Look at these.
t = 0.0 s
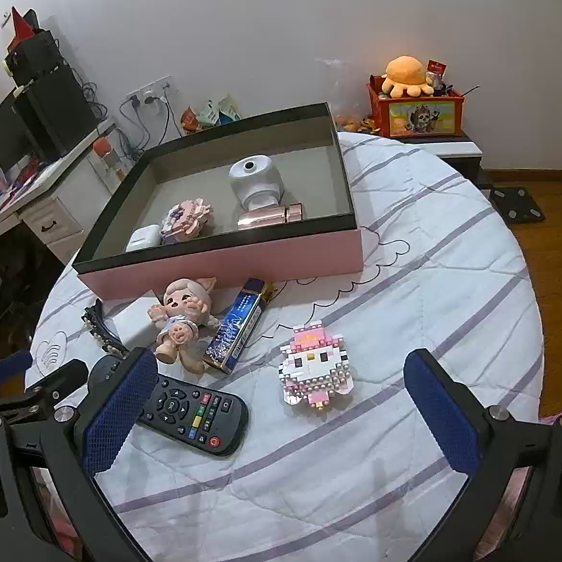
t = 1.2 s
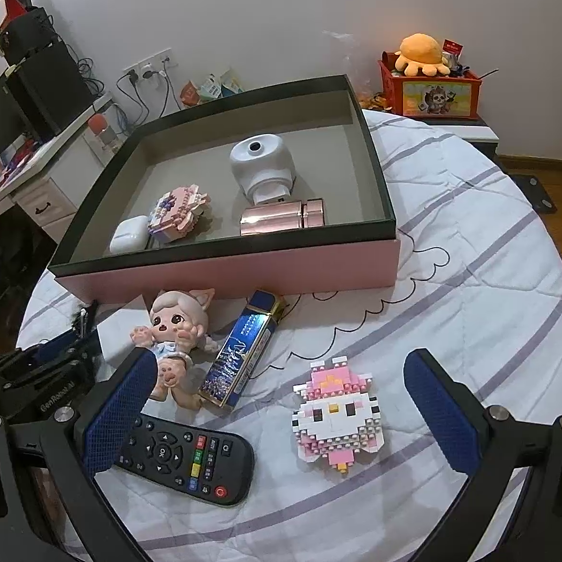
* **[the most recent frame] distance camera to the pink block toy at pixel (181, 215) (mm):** 235
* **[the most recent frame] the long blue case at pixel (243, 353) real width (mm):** 24
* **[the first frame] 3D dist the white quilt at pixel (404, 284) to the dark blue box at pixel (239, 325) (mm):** 128
